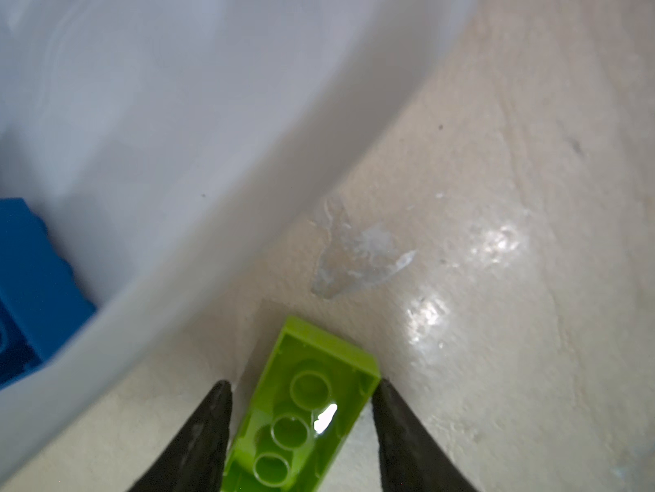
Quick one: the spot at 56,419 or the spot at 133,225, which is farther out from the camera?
the spot at 56,419
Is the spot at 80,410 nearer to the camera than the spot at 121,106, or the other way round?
the spot at 121,106
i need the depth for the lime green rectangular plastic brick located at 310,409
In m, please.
0.087 meters
